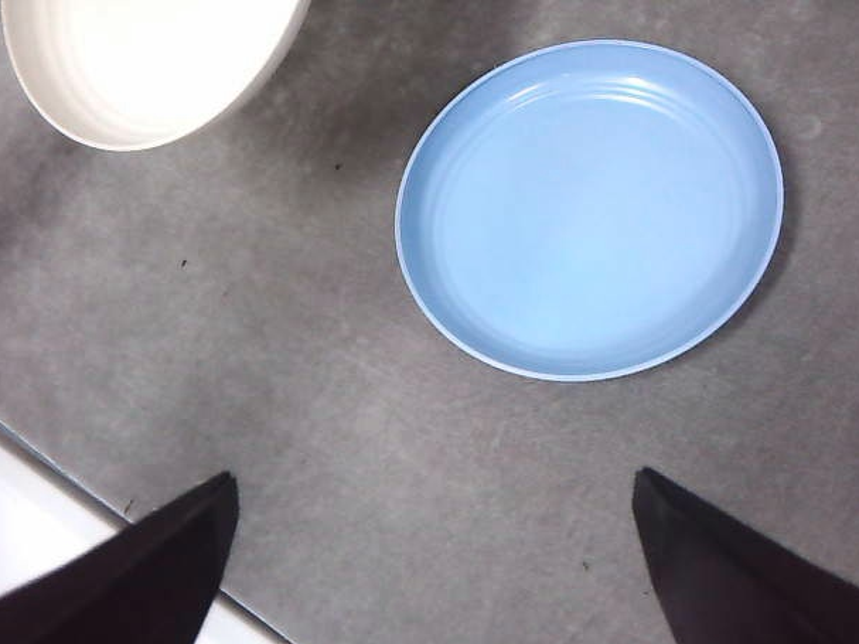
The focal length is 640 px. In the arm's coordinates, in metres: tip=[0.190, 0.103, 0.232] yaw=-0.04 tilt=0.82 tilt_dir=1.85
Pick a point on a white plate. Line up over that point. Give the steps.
White plate: pixel (143, 64)
Where the gripper would land: (572, 560)
Error right in the image ≈ -0.207 m
Error up in the image ≈ 0.259 m
Image right, in the arm's axes = (cos(yaw), sin(yaw)) = (cos(-0.04), sin(-0.04)) = (0.999, -0.040)
Image up, in the arm's axes = (-sin(yaw), cos(yaw)) = (0.040, 0.999)
Move = error right * image right + error up * image up = -0.207 * (0.999, -0.040) + 0.259 * (0.040, 0.999) = (-0.196, 0.267) m
New position = tip + move = (0.190, 0.103) + (-0.196, 0.267) = (-0.006, 0.370) m
Distance to move = sqrt((-0.196)^2 + 0.267^2) = 0.331 m
Lined up already (within 0.02 m)? 0.331 >= 0.02, so no
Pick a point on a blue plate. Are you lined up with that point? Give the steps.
Blue plate: pixel (590, 205)
Where the gripper would land: (572, 560)
Error right in the image ≈ 0.025 m
Error up in the image ≈ 0.186 m
Image right, in the arm's axes = (cos(yaw), sin(yaw)) = (cos(-0.04), sin(-0.04)) = (0.999, -0.040)
Image up, in the arm's axes = (-sin(yaw), cos(yaw)) = (0.040, 0.999)
Move = error right * image right + error up * image up = 0.025 * (0.999, -0.040) + 0.186 * (0.040, 0.999) = (0.032, 0.185) m
New position = tip + move = (0.190, 0.103) + (0.032, 0.185) = (0.222, 0.288) m
Distance to move = sqrt(0.032^2 + 0.185^2) = 0.188 m
Lined up (within 0.02 m)? 0.188 >= 0.02, so no
